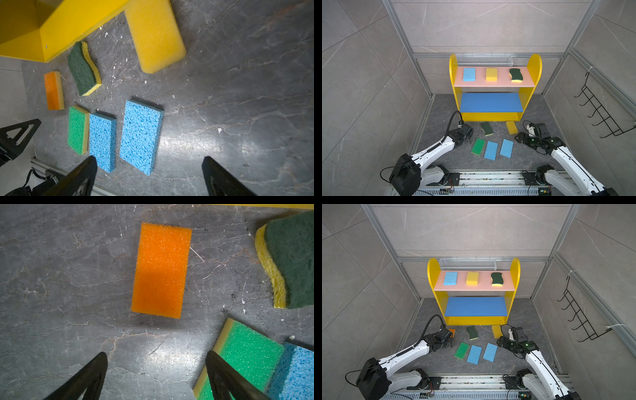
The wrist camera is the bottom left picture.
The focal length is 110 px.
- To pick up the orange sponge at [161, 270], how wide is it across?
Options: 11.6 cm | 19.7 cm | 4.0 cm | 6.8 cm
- 6.8 cm
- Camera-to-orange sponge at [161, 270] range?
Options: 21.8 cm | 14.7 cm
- 14.7 cm
